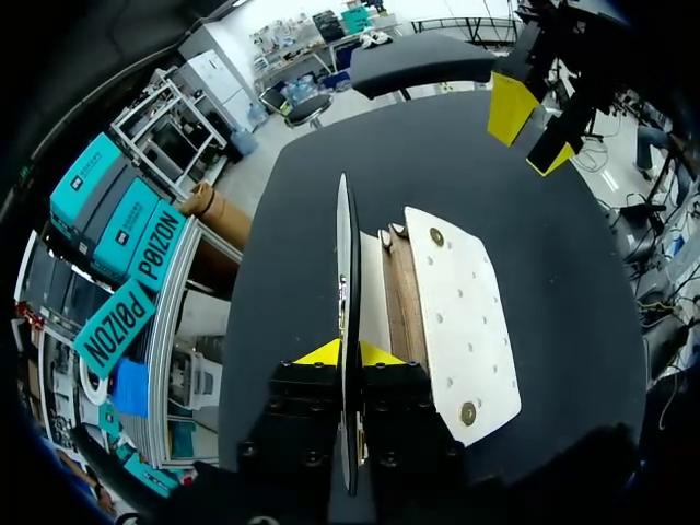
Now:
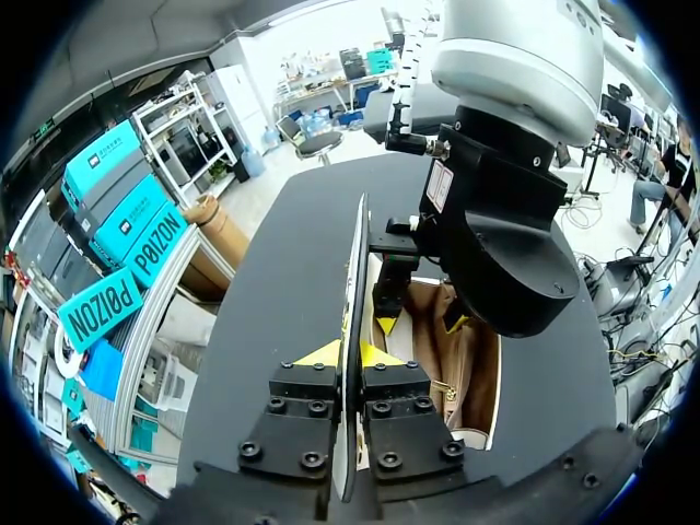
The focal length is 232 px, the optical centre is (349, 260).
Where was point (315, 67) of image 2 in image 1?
[290, 36]
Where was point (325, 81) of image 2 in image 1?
[303, 48]
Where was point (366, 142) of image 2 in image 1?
[357, 100]
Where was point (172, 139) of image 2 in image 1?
[156, 137]
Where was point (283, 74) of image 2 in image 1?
[259, 50]
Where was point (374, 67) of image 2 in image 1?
[352, 26]
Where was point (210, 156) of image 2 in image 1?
[199, 145]
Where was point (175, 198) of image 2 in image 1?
[171, 194]
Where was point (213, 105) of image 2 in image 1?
[192, 94]
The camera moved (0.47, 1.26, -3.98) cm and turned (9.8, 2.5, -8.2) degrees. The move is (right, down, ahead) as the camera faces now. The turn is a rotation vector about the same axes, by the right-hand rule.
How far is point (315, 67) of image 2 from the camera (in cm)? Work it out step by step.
Same point in image 1: (290, 36)
Lens distortion: too large to triangulate
Depth by eye ≈ 358.4 cm
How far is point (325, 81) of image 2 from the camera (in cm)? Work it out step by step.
Same point in image 1: (303, 48)
Lens distortion: too large to triangulate
Depth by eye ≈ 377.6 cm
